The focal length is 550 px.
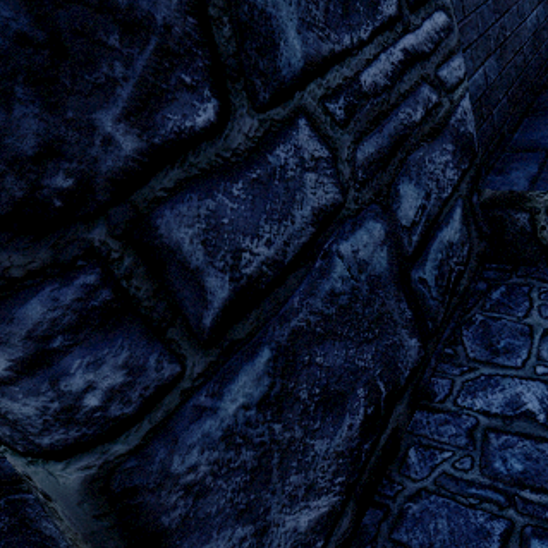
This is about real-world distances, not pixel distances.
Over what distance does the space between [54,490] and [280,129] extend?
3.28 feet

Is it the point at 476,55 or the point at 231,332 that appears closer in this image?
the point at 231,332

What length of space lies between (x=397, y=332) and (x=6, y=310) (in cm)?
145

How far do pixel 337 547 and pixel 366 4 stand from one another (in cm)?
184

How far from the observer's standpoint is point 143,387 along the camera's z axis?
1.30 meters

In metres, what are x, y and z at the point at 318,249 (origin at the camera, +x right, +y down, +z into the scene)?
(0.15, -0.08, 1.72)

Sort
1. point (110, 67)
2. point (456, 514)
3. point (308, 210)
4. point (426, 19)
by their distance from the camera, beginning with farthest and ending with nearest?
1. point (426, 19)
2. point (456, 514)
3. point (308, 210)
4. point (110, 67)

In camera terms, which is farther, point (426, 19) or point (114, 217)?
point (426, 19)

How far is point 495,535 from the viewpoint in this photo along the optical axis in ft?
6.21

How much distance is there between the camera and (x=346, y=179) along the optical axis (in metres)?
1.80

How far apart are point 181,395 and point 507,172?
220 cm

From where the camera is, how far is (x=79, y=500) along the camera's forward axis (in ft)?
4.48

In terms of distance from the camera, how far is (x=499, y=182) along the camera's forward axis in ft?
8.95

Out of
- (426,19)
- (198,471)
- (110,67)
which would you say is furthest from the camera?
(426,19)

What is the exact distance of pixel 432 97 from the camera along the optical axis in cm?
225

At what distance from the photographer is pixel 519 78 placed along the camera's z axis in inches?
131

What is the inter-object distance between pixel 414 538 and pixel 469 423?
486 millimetres

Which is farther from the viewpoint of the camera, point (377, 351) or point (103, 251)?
point (377, 351)

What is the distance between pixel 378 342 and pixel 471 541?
2.25 ft

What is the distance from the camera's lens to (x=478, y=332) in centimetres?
260

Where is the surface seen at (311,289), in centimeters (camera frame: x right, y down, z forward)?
(12, 4, 172)

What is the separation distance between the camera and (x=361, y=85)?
182 centimetres

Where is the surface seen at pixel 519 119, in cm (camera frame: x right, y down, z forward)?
(164, -102, 336)
